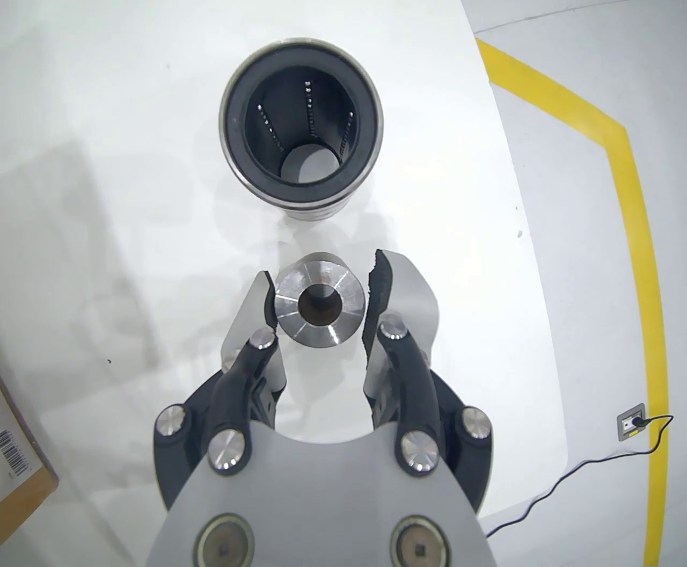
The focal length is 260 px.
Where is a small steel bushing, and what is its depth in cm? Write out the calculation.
Position in the image: (319, 307)
Endpoints: (295, 263), (343, 341)
Span in pixels = sqrt((343 - 295)**2 + (341 - 263)**2) = 92 px
Real span ~ 3.7 cm
Depth = focal length * real span / span in pixels = 260 * 3.7 / 92 = 10.5 cm
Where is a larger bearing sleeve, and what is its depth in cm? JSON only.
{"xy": [299, 129], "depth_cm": 12.1}
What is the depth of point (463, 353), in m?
0.161
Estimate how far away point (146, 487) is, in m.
0.174
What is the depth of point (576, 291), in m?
0.735
